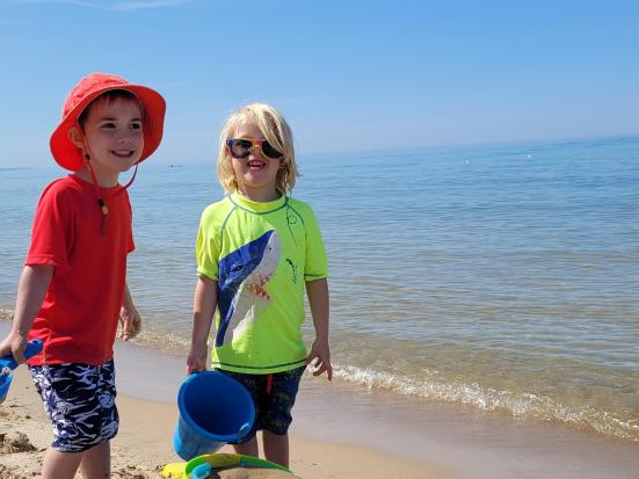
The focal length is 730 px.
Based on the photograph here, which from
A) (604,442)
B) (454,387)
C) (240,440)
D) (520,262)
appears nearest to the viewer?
(240,440)

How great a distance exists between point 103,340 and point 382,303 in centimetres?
599

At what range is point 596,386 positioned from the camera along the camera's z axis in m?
5.58

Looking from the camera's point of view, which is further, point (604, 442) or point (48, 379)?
point (604, 442)

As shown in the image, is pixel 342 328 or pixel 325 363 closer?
pixel 325 363

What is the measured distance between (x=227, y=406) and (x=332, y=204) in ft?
72.5

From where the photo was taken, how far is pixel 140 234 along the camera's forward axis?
1726 centimetres

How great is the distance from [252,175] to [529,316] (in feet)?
17.5

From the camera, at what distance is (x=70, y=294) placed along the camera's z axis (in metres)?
2.81

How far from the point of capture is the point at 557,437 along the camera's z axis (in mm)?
4797

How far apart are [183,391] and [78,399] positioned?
0.42m

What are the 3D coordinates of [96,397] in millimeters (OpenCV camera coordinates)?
(-899, 636, 2859)

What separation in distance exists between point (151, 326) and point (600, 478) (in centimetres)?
510

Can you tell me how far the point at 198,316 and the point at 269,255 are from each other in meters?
0.41

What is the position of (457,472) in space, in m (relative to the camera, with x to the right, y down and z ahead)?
(0.78, 1.33, 4.15)

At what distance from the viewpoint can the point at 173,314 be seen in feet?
27.6

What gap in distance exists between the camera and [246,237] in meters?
3.11

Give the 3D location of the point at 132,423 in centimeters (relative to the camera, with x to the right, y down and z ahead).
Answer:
(-125, 124, 476)

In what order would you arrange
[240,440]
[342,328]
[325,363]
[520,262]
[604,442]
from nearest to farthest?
1. [240,440]
2. [325,363]
3. [604,442]
4. [342,328]
5. [520,262]

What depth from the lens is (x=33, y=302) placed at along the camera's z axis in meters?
2.60

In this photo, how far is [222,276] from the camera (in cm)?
315

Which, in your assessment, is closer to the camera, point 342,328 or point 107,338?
point 107,338

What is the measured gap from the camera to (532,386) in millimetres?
5646
